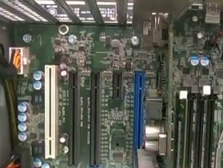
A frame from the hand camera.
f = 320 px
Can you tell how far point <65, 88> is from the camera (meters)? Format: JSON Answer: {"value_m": 0.301}
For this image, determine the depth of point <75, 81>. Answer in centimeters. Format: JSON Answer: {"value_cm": 29.4}
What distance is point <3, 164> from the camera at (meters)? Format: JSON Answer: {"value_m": 0.289}
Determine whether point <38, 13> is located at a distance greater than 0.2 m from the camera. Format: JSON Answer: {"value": true}
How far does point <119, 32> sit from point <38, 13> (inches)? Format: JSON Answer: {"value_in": 3.2}
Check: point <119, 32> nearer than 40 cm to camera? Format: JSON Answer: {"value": true}
